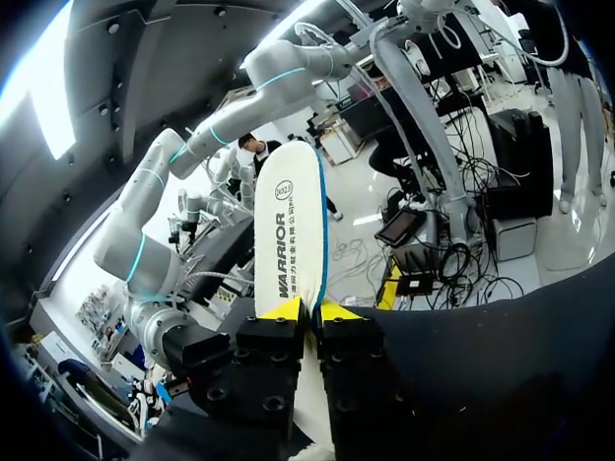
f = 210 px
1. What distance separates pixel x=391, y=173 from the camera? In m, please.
Around 1.575 m
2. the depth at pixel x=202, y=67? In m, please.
Around 2.631 m
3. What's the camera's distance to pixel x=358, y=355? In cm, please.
Around 7.0 cm
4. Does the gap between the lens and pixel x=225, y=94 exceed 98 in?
Yes
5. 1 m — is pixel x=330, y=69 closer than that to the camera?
Yes
